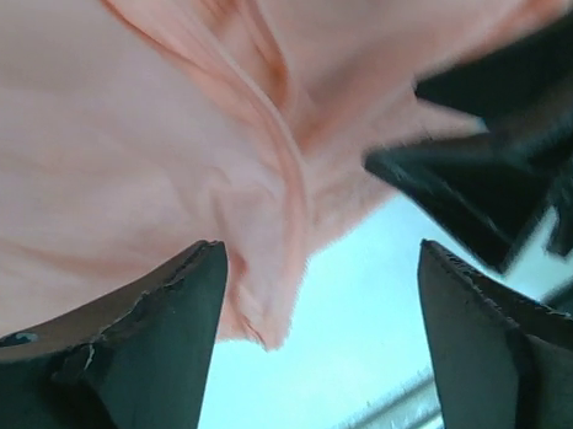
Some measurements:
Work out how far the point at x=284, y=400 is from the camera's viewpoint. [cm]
33.8 centimetres
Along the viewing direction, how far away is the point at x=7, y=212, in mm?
259 millimetres
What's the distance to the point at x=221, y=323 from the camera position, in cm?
30.8 centimetres
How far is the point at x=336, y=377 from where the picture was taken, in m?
0.348 metres
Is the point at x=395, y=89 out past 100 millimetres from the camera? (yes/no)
yes
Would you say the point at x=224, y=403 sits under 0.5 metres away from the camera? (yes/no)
yes
